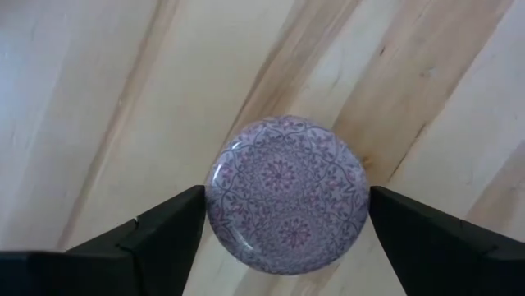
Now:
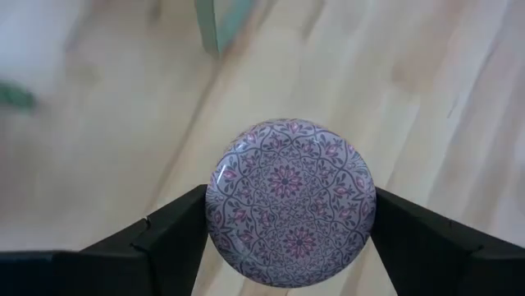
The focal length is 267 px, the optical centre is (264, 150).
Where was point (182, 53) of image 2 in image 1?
out of view
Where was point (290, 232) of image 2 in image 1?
moved
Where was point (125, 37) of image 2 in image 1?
out of view
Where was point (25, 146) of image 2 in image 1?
out of view
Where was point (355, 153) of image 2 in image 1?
moved
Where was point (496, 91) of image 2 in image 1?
out of view
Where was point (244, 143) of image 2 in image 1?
moved
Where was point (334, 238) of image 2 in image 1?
moved
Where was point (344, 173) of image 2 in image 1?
moved
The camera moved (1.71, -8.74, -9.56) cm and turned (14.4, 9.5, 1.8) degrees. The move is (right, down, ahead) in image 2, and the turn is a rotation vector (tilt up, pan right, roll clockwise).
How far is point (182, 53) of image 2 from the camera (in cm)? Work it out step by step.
Same point in image 1: out of view, so can't triangulate
Depth by eye ≈ 22.9 cm
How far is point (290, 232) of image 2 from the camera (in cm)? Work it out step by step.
Same point in image 1: it moved, so can't triangulate
Depth by eye ≈ 9.3 cm
